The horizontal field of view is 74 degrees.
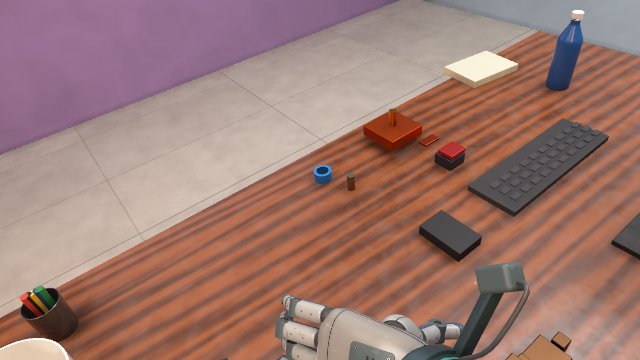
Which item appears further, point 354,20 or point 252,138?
point 354,20

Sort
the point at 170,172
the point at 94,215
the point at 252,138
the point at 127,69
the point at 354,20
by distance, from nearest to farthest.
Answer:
the point at 94,215
the point at 170,172
the point at 252,138
the point at 127,69
the point at 354,20

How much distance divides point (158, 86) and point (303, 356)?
3415 millimetres

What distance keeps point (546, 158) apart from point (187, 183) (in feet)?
6.37

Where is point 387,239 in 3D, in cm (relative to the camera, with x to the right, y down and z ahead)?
(16.5, 14.5, 103.6)

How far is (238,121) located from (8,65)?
4.911ft

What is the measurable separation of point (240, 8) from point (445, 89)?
2.51m

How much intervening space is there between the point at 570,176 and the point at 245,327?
92.6 cm

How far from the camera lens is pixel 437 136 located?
1340mm

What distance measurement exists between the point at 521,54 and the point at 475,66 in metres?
0.26

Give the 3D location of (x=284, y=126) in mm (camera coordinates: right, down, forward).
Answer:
(-241, -363, 2881)

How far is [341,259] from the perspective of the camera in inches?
39.47

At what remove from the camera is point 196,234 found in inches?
43.76

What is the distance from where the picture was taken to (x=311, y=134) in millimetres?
2775

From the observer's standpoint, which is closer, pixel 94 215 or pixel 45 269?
pixel 45 269

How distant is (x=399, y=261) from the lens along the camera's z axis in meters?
0.98

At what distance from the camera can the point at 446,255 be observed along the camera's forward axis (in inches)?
38.67

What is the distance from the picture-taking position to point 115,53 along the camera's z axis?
3.10 meters

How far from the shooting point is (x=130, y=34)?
3.10m

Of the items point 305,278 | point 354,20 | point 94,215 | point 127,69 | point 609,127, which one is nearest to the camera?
point 305,278

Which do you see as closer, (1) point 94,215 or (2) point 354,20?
(1) point 94,215

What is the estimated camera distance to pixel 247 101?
3.20m

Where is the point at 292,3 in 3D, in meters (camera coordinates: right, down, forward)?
(-0.246, -1.582, 3.799)
